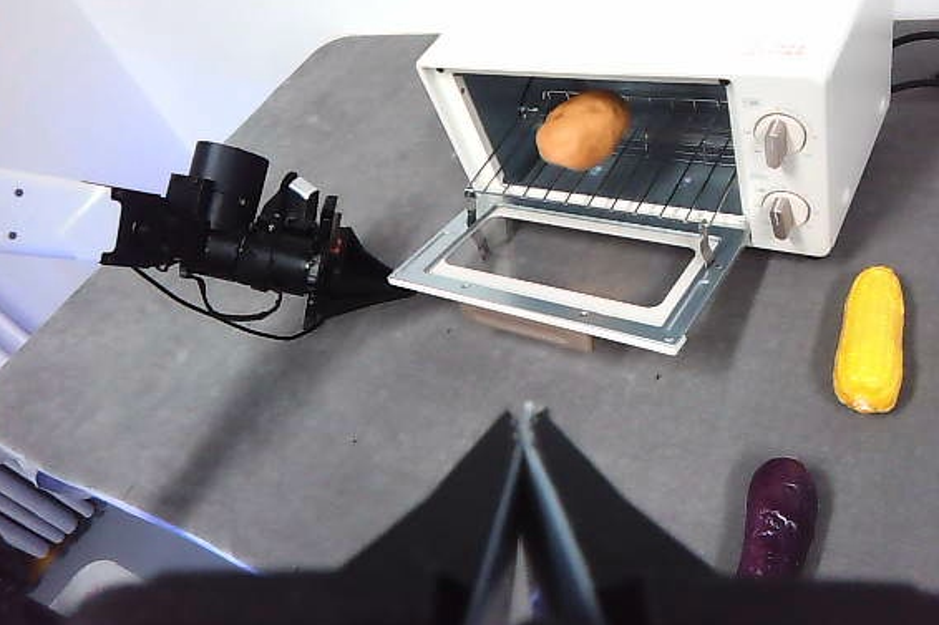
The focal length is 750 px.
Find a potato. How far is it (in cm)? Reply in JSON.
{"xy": [584, 128], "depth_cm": 64.7}
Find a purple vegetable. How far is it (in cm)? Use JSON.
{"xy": [783, 498], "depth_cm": 48.2}
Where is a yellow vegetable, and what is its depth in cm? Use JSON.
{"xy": [868, 368], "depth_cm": 52.8}
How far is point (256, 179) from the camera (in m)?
0.686
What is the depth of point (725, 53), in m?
0.540
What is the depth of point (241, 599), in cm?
5.5
